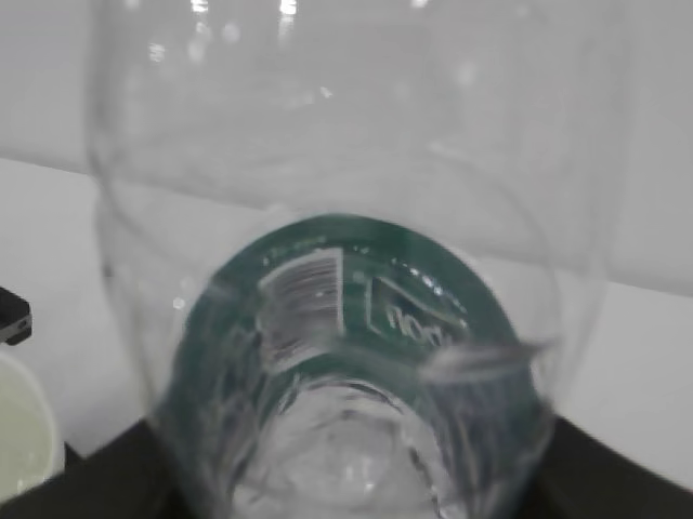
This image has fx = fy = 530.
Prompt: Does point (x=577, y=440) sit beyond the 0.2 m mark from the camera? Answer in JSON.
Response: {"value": false}

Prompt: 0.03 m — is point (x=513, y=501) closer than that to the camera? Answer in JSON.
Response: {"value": false}

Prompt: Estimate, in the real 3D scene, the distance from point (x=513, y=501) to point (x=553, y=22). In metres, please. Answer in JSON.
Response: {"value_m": 0.357}

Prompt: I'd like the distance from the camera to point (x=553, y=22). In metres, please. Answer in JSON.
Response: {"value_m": 0.358}

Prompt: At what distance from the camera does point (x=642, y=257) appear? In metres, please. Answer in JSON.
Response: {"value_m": 0.426}

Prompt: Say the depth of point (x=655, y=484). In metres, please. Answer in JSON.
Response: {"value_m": 0.064}

